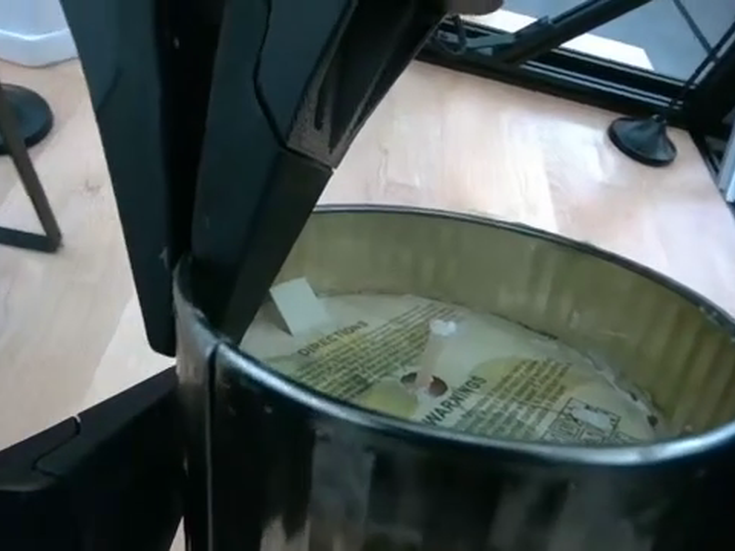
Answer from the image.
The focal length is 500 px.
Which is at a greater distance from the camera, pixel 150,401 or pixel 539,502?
pixel 150,401
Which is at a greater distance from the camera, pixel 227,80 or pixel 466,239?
pixel 466,239
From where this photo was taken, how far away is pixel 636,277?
0.110 m
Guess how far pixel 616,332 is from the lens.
0.112 m
